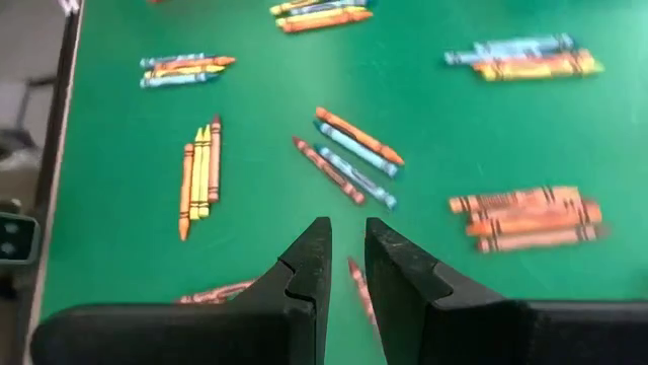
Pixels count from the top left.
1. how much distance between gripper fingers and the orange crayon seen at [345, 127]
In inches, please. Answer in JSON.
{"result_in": 7.7}
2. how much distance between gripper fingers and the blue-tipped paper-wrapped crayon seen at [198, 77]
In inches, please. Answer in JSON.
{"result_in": 11.9}
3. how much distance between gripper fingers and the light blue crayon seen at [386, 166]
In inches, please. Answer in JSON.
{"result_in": 6.8}
